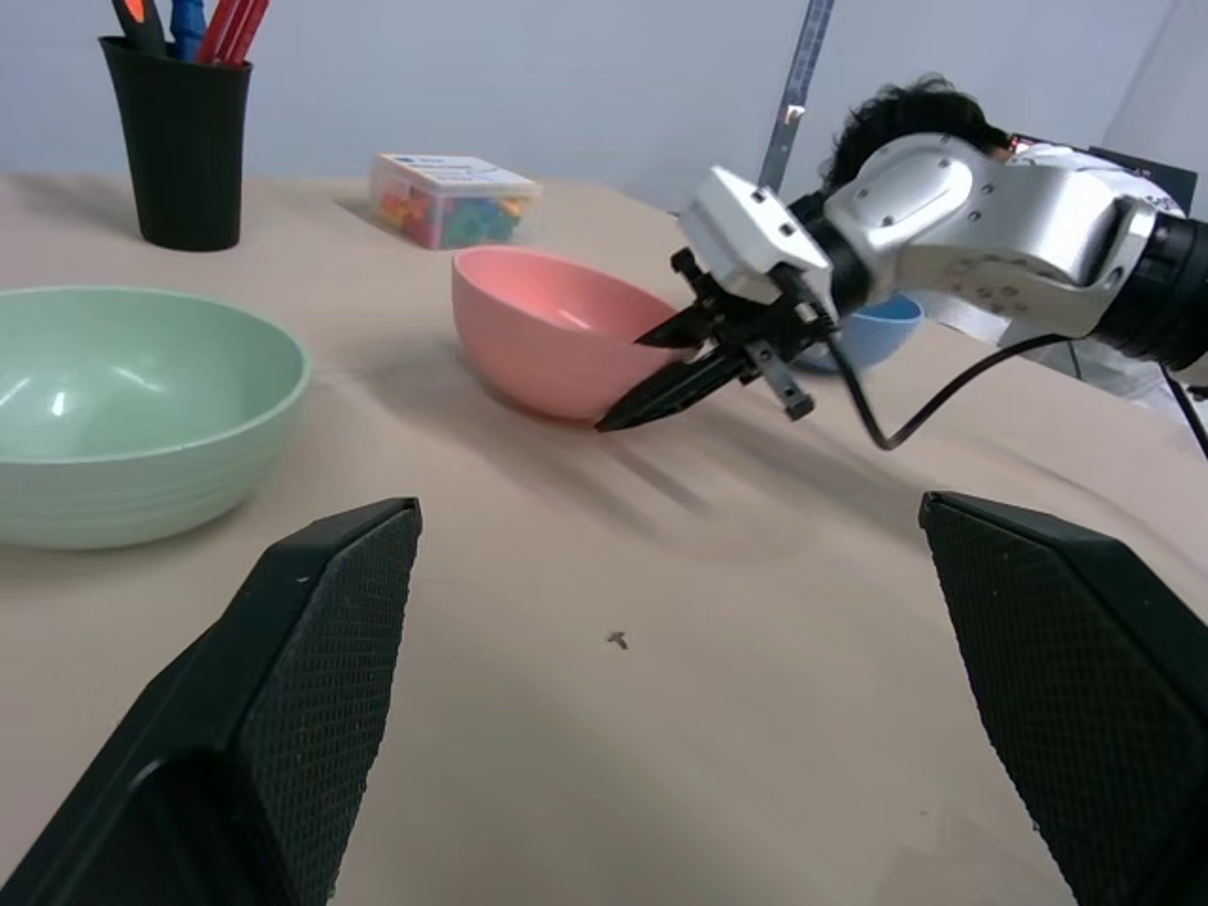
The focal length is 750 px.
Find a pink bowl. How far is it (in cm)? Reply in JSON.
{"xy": [548, 331], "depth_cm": 33.5}
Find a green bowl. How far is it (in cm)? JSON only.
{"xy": [133, 425], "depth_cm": 30.6}
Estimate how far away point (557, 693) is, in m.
0.235
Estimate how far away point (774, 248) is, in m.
0.292
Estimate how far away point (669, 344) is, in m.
0.354
